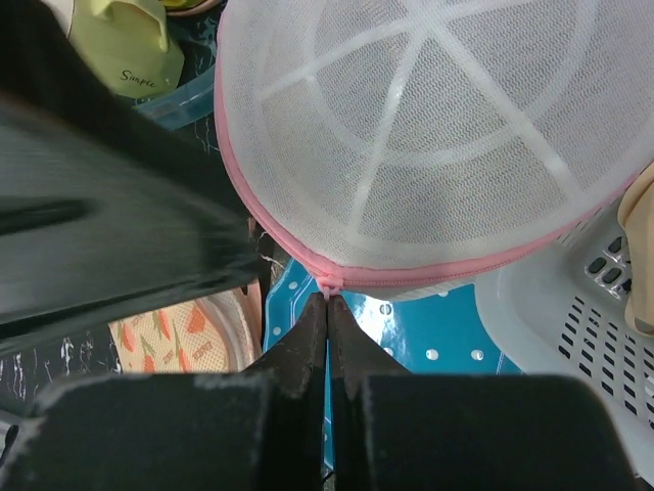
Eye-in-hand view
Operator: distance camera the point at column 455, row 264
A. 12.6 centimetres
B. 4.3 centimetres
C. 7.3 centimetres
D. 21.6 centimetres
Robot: A
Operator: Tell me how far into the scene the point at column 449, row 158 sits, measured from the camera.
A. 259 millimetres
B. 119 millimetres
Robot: B
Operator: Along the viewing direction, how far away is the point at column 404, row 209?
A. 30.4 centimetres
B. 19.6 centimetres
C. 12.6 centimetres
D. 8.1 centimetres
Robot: C
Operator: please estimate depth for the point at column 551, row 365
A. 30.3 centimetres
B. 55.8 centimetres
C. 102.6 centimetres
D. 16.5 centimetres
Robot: D
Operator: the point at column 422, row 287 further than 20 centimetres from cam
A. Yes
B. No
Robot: B
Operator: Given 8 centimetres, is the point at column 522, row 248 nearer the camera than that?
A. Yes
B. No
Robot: B
